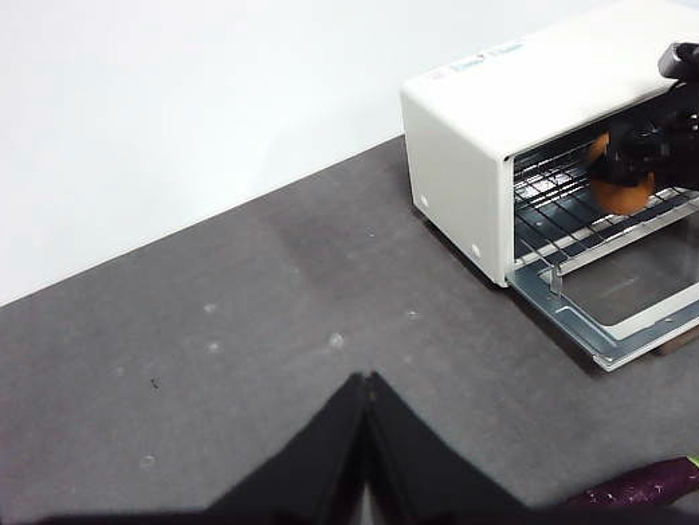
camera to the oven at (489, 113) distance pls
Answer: 23.9 inches.
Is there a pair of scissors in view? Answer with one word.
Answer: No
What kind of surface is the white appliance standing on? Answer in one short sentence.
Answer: It is standing on a flat, dark grey surface.
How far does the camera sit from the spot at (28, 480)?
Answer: 24.7 inches.
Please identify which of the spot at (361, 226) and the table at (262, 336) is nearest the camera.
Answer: The table at (262, 336).
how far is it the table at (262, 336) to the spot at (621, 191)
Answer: 16.9 inches.
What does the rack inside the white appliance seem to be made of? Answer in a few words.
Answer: Metal wire
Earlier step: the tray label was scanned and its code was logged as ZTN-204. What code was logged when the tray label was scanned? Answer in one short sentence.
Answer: The logged code was ZTN-204.
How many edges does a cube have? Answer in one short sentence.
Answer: A cube has twelve edges.
